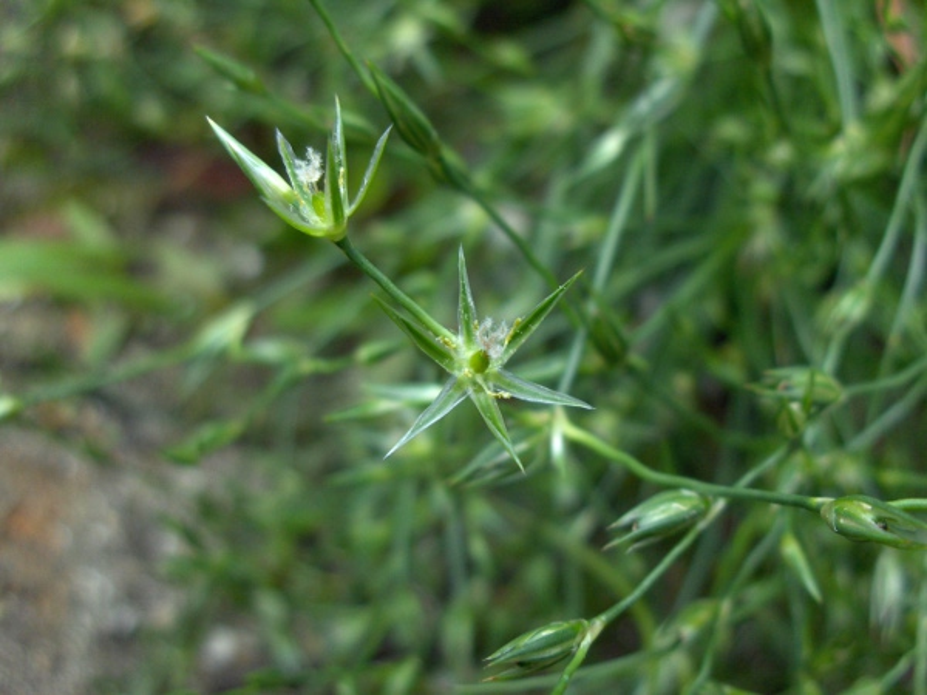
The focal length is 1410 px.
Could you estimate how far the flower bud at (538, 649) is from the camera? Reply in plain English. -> I'd estimate 7.4cm.
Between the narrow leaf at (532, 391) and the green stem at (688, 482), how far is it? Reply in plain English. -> Estimated: 1.3cm.
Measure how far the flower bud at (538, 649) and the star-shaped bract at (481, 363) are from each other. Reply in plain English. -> Looks like 1.6cm.
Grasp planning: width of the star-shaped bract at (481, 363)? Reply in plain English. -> Something like 1.1cm.
